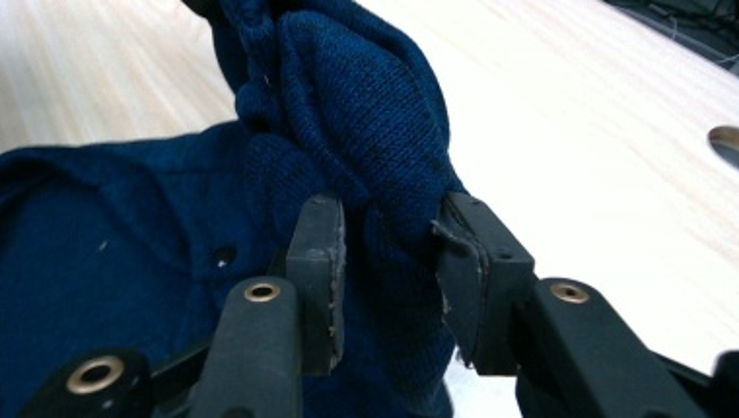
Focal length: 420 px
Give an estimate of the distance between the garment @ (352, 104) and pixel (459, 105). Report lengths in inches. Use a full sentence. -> The garment @ (352, 104) and pixel (459, 105) are 9.1 inches apart.
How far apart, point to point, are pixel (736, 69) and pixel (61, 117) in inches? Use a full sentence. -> As the crow flies, pixel (736, 69) to pixel (61, 117) is 71.5 inches.
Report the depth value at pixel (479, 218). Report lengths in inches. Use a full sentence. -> The picture puts pixel (479, 218) at a depth of 3.5 inches.
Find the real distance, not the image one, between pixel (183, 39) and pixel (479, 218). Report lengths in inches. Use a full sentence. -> Measured point to point, pixel (183, 39) and pixel (479, 218) are 12.8 inches apart.
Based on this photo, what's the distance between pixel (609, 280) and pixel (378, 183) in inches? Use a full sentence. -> As the crow flies, pixel (609, 280) to pixel (378, 183) is 7.8 inches.
